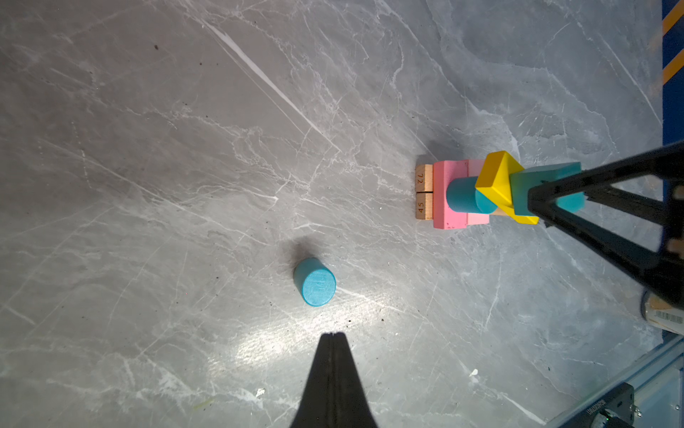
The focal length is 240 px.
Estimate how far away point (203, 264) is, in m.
0.18
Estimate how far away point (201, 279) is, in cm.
18.4
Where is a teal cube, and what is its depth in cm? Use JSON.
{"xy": [528, 179], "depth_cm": 17.4}
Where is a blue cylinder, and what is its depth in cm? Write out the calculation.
Position in the image: (314, 278)
Edge pixels: (299, 290), (331, 272)
Size in pixels = sqrt((331 - 299)**2 + (290 - 272)**2) = 37 px
Actual size ~ 2.7 cm
Depth = focal length * actual size / size in pixels = 240 * 2.7 / 37 = 17.5 cm
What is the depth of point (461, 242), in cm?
27.1
